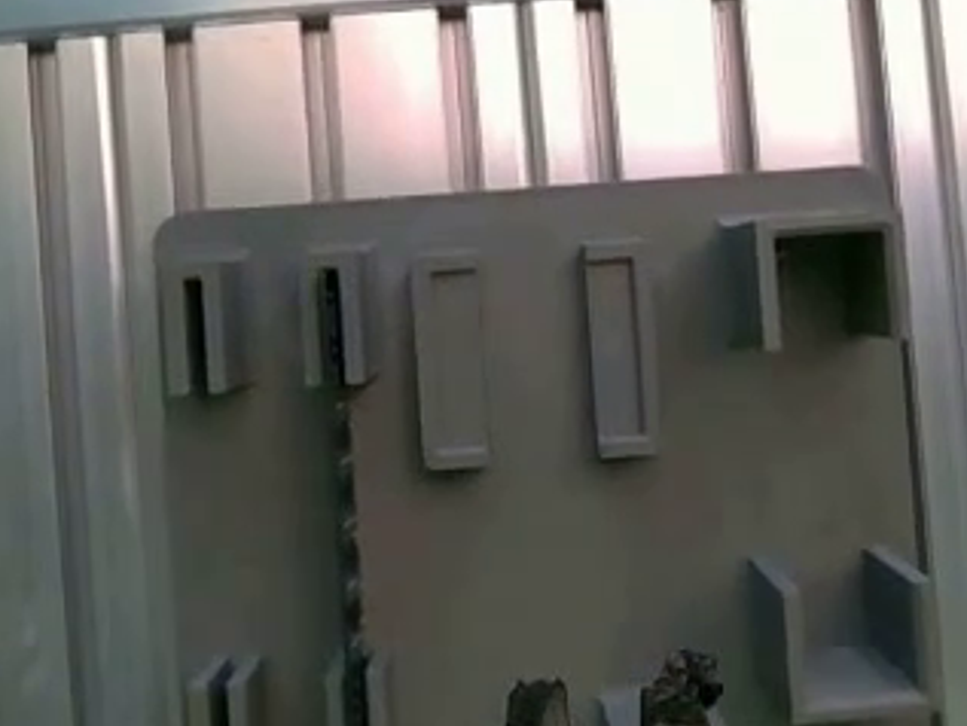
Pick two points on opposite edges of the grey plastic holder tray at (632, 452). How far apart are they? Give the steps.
Real size ≈ 20.8 cm
Edges: (171, 543), (914, 496)
Size in the image = √((914 - 171)² + (543 - 496)²) = 744 px
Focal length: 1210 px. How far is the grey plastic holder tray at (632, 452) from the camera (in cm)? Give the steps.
Depth = focal length · real size / size in the image = 1210 · 20.8 / 744 = 33.8 cm
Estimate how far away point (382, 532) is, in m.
0.336
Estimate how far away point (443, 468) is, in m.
0.326
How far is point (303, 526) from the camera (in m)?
0.336
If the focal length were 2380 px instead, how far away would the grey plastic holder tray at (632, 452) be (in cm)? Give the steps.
Depth = focal length · real size / size in the image = 2380 · 20.8 / 744 = 66.5 cm
